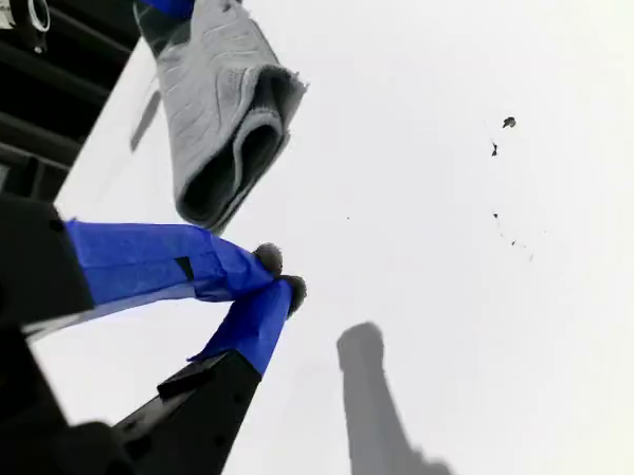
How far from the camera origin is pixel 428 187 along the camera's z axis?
0.541 feet

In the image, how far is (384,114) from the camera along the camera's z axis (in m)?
0.197

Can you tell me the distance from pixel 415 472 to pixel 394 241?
73 millimetres

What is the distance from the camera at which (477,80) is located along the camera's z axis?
0.163 metres

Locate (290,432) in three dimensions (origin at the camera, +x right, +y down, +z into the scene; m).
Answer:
(-0.010, 0.073, 0.179)

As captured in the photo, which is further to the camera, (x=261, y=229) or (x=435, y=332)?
(x=261, y=229)

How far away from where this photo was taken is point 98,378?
0.332m

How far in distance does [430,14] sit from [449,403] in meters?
0.150

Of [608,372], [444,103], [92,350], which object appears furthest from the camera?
[92,350]

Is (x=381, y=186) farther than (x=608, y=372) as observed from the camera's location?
Yes

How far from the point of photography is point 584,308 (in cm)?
11.3

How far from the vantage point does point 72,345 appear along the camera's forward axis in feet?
1.284

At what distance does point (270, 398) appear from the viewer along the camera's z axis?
0.196 meters

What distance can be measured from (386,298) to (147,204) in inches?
11.44

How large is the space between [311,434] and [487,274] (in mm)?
85

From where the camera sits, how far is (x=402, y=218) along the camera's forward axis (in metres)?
0.169

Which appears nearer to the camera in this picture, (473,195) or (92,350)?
(473,195)

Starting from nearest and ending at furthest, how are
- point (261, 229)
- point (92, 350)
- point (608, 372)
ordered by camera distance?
point (608, 372) < point (261, 229) < point (92, 350)

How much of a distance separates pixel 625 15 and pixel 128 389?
0.298 meters

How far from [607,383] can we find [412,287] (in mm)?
63

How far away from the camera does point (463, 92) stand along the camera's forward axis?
0.166 meters

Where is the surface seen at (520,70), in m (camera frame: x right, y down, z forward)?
(0.064, -0.053, 0.150)

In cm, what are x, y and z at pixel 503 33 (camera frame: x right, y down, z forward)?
(6.3, -6.9, 16.1)
